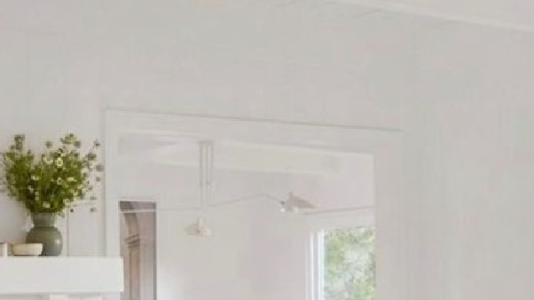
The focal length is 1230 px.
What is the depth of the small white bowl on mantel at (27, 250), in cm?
455.1
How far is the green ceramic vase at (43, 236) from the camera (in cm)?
460.9
